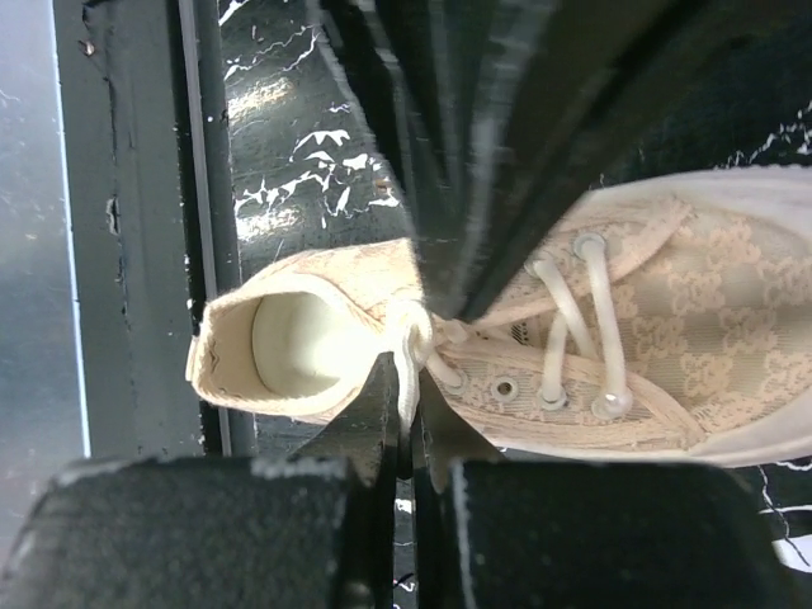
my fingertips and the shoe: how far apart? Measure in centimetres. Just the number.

8.1

